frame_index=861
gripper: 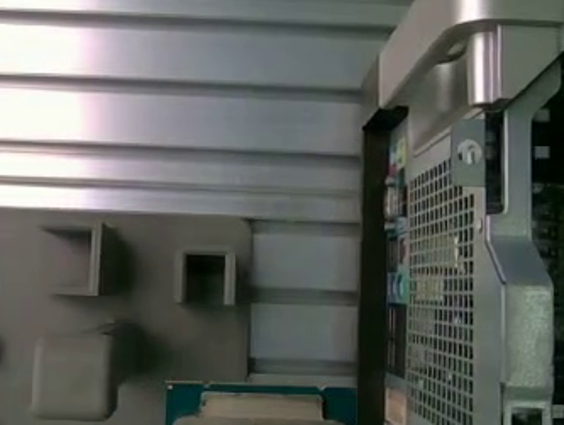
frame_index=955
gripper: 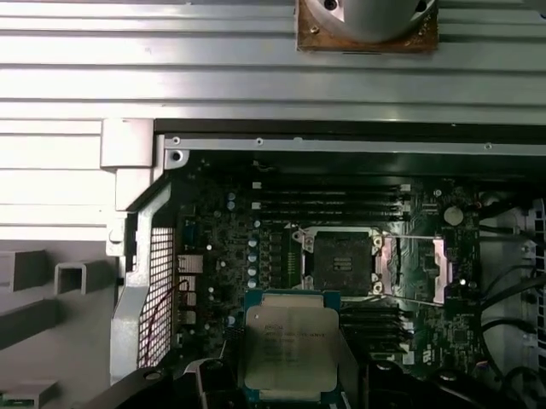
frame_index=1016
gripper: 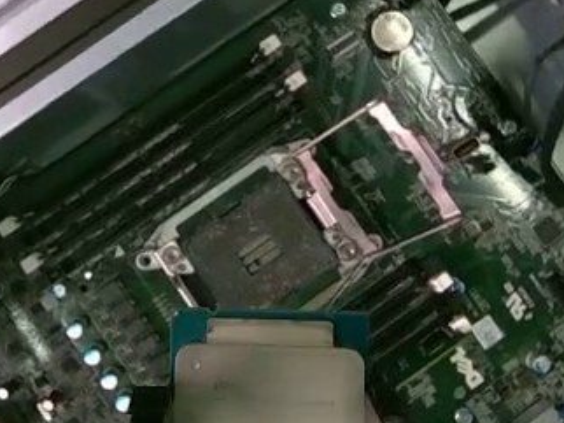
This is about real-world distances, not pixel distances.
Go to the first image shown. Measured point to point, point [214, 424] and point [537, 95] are 17.1 cm apart.
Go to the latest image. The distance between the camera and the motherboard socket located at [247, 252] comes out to 33.6 cm.
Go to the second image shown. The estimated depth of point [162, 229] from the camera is 28.3 cm.
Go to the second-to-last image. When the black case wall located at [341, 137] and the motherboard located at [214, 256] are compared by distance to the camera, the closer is the black case wall.
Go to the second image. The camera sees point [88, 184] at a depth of 37.3 cm.
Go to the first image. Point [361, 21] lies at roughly 41.3 cm from the camera.
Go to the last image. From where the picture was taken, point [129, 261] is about 33.2 cm away.
